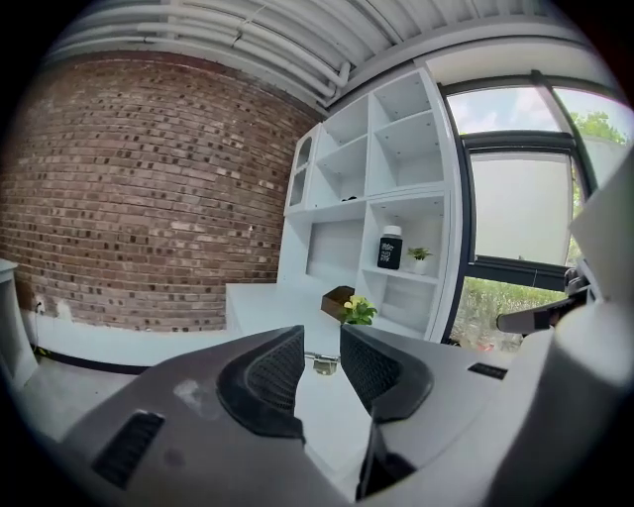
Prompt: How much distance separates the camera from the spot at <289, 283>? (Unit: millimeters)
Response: ~1098 millimeters

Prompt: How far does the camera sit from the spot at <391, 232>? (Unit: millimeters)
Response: ~492 millimeters

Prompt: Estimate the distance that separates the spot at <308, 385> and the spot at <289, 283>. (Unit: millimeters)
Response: ~871 millimeters

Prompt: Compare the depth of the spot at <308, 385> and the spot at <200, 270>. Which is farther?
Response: The spot at <200, 270>

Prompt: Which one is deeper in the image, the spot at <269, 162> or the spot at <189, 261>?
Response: The spot at <269, 162>

